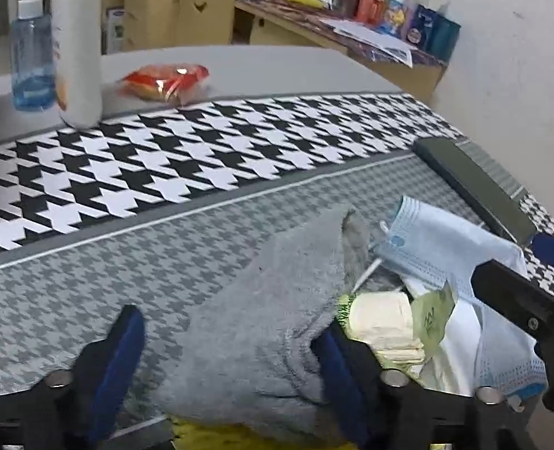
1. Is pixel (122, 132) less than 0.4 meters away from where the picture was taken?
yes
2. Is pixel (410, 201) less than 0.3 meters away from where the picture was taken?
yes
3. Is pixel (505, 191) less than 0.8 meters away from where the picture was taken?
yes
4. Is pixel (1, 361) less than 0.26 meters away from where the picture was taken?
yes
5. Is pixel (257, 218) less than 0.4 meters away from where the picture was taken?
yes
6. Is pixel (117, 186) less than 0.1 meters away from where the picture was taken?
no
